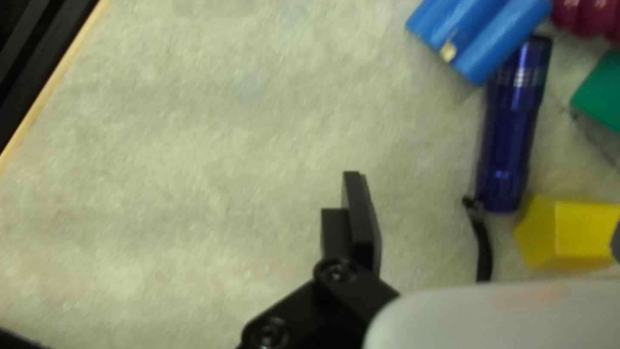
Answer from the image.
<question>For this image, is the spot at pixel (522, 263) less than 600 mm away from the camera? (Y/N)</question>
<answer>Y</answer>
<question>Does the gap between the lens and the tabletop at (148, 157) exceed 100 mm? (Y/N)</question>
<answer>Y</answer>
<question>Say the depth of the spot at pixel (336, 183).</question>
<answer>249 mm</answer>
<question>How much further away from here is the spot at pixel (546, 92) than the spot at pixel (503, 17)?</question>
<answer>54 mm</answer>
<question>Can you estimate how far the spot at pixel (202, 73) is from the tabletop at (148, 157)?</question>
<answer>53 mm</answer>
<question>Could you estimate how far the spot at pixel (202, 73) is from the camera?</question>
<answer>214 mm</answer>
